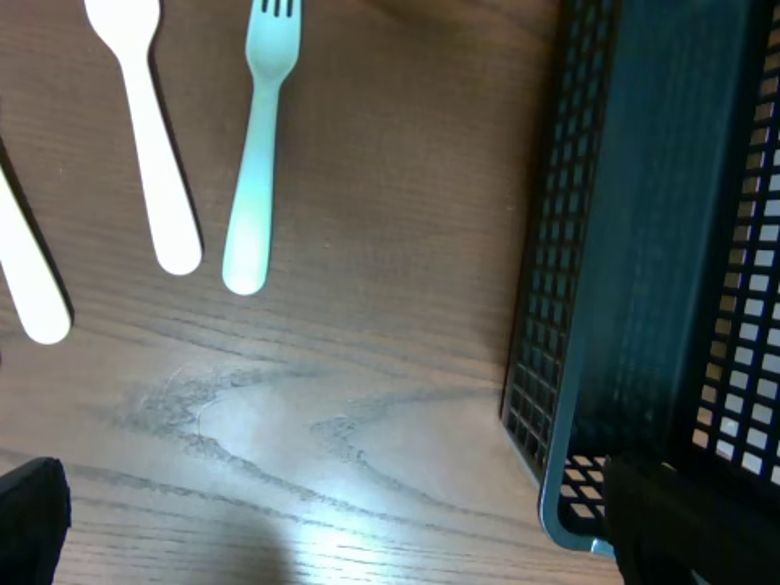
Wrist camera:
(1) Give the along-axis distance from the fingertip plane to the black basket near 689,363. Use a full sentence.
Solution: In the gripper's forward direction, the gap from the tips to the black basket near 689,363 measures 17.6 centimeters.
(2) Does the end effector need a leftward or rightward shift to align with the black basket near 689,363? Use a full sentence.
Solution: For alignment with the black basket near 689,363, the direction of travel is right.
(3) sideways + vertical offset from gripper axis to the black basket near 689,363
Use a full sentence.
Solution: The alignment correction needed for the black basket near 689,363 in the gripper frame is 18.9 centimeters to the right and 9.2 centimeters down.
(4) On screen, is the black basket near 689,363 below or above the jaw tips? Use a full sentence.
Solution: In the frame, the black basket near 689,363 is above the jaw tips.
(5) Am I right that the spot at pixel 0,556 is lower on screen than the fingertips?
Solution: Yes.
